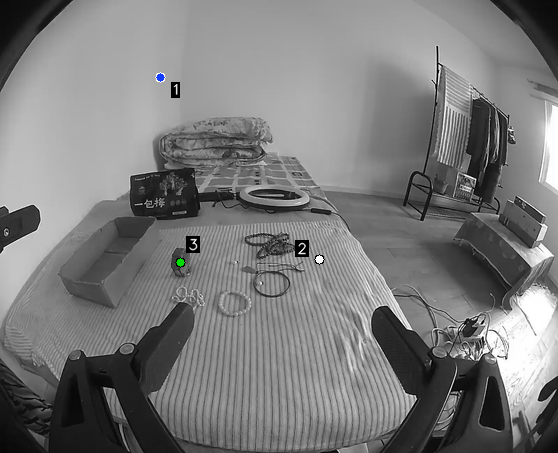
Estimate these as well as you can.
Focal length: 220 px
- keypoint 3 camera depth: 39 cm
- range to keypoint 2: 48 cm
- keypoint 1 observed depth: 95 cm
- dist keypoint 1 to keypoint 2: 154 cm
